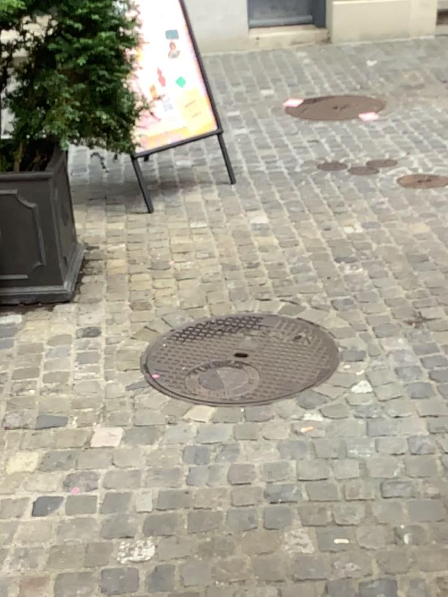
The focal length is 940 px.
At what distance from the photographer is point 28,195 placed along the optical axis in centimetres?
379

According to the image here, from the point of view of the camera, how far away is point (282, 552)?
2452 mm

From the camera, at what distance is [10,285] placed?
3876 millimetres

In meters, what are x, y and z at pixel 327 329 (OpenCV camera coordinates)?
(0.39, 0.12, 3.58)

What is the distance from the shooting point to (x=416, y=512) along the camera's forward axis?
256cm

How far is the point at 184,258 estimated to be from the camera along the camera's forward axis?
4304 millimetres

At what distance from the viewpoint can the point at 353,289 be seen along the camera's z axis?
3.89 meters

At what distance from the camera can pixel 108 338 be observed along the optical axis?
11.9 feet

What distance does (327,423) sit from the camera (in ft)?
9.78

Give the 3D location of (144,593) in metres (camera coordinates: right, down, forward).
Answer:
(-0.20, 0.74, 2.35)

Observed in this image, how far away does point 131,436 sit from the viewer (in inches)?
117

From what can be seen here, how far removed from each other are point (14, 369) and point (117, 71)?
4.02 feet

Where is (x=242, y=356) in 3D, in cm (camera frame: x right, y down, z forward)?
(7, 21, 342)
